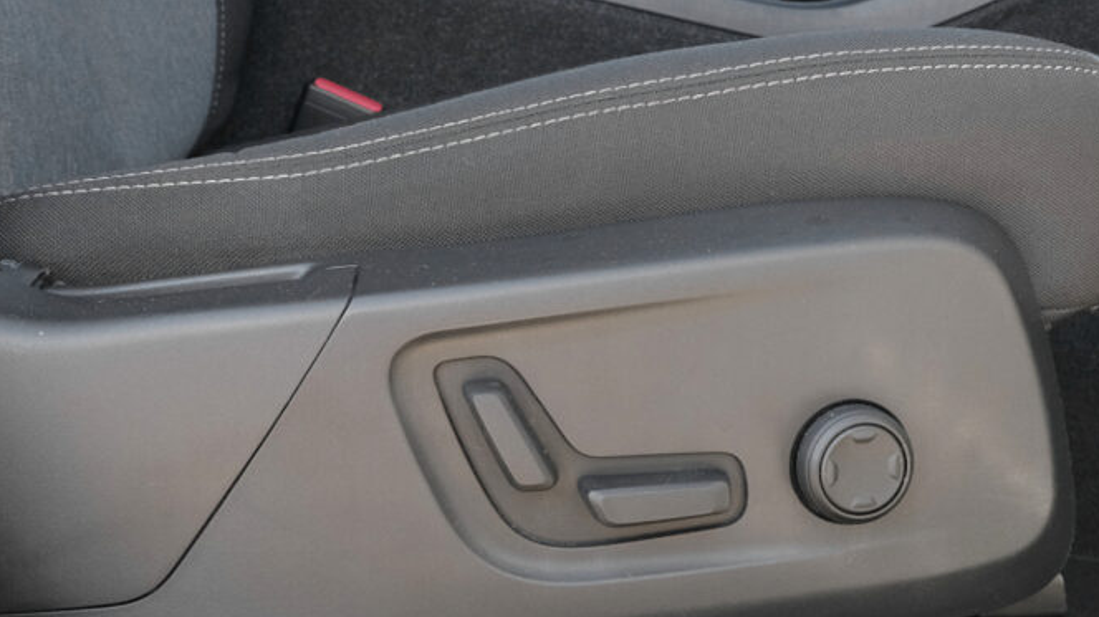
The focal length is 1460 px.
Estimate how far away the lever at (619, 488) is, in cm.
56.5
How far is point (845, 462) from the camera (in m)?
0.560
